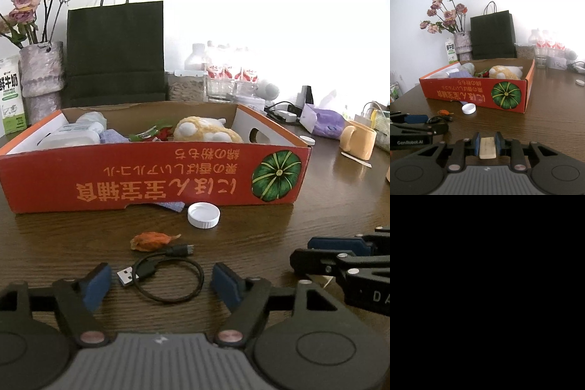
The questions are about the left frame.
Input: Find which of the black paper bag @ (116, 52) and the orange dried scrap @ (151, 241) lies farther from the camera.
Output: black paper bag
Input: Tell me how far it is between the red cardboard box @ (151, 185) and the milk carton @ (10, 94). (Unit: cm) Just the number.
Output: 60.0
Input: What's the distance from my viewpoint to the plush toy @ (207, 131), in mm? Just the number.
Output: 301
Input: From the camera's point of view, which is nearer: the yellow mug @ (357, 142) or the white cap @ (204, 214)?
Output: white cap
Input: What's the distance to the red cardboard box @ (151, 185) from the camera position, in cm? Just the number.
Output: 22.0
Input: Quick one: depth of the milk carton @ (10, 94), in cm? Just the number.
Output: 51.0
